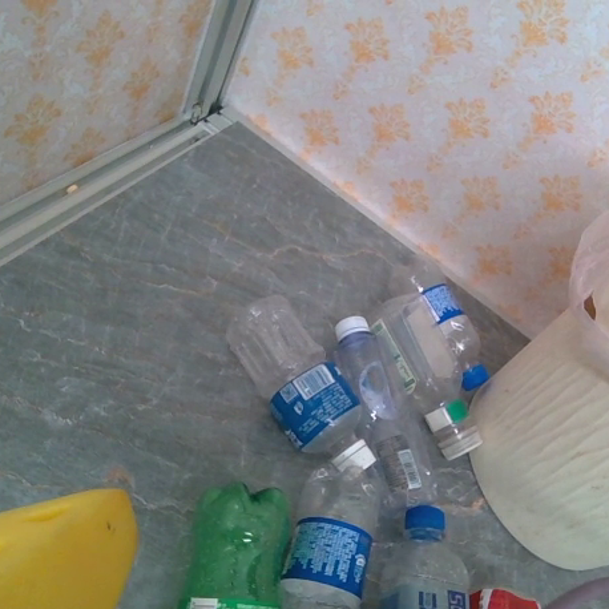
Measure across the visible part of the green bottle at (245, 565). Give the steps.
Physical span ≈ 5.9 cm
Endpoints: (192, 557), (284, 571)
Span in pixels = √((284 − 192)² + (571 − 557)²) = 93 px
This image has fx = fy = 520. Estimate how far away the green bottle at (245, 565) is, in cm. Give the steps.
Distance from the camera = focal length × physical span / span in pixels = 520 × 5.9 / 93 = 33.0 cm
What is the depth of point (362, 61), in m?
0.60
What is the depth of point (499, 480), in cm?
49.0
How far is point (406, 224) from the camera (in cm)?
70.8
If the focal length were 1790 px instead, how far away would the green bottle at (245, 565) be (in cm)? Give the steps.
Distance from the camera = focal length × physical span / span in pixels = 1790 × 5.9 / 93 = 113.6 cm
